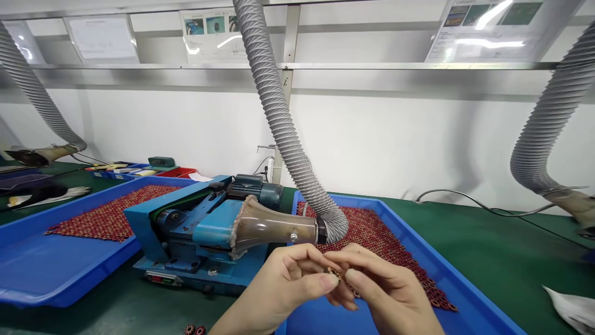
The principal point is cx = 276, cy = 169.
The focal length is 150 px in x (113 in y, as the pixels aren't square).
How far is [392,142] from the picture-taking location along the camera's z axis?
0.695m

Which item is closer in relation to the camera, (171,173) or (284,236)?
(284,236)

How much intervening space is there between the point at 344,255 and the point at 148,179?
3.280 ft

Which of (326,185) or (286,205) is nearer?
(286,205)

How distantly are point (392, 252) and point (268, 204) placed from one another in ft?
1.353

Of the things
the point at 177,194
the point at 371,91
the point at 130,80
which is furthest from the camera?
the point at 130,80

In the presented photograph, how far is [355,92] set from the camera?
0.626 metres

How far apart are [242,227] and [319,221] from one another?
17.1 centimetres

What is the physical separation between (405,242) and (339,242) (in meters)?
0.207

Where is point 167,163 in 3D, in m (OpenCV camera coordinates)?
(-0.725, -0.052, 0.967)

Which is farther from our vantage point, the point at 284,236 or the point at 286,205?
the point at 286,205

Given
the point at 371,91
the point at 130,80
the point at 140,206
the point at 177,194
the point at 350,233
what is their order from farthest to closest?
the point at 130,80, the point at 371,91, the point at 350,233, the point at 177,194, the point at 140,206

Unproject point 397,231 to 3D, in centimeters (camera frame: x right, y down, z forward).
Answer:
(41.4, 28.4, 49.7)

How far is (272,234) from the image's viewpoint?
308mm

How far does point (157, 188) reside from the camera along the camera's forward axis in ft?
2.492

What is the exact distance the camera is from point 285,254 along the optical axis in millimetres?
157

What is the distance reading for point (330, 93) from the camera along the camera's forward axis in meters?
0.638

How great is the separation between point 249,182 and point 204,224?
0.260 metres

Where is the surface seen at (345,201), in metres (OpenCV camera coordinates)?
(0.315, 0.194, 0.666)

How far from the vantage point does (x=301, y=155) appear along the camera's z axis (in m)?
0.393

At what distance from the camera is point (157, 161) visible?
37.84 inches

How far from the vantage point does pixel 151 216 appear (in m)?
0.265

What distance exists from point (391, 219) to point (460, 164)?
60.0 cm
